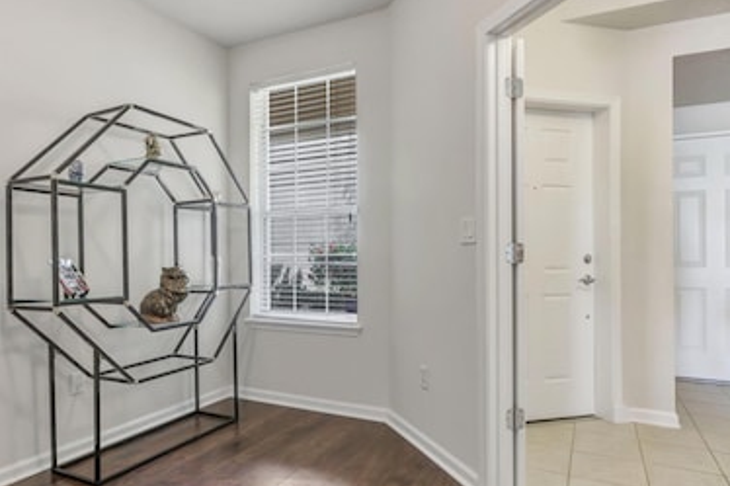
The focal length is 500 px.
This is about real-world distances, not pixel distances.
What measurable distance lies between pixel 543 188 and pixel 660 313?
104cm

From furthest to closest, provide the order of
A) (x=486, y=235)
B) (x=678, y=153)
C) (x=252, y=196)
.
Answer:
(x=678, y=153)
(x=252, y=196)
(x=486, y=235)

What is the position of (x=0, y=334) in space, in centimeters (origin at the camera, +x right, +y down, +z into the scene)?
(-165, 41, 215)

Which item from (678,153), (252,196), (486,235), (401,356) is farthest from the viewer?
(678,153)

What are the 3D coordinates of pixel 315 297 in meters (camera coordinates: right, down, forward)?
(-0.35, 0.37, 3.34)

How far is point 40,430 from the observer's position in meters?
2.29

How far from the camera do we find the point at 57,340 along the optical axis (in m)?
2.37

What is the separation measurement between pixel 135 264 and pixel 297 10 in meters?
1.81

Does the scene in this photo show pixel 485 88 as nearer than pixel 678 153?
Yes

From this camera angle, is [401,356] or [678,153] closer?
[401,356]

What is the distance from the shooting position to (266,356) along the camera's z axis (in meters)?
3.38

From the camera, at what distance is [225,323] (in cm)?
345

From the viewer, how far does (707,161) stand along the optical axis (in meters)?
4.08

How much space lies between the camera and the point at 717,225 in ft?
13.2

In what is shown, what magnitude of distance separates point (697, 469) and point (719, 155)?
2.68 m

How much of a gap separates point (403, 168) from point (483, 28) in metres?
0.91

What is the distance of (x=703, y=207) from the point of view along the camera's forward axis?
13.4 ft

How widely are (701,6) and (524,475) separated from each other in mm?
2707

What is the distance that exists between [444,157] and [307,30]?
59.9 inches

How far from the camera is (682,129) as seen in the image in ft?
13.6

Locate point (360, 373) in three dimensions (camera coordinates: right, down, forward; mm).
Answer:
(-43, 822, 3111)

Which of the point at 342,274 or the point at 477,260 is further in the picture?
the point at 342,274

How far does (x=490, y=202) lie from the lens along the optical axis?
82.8 inches
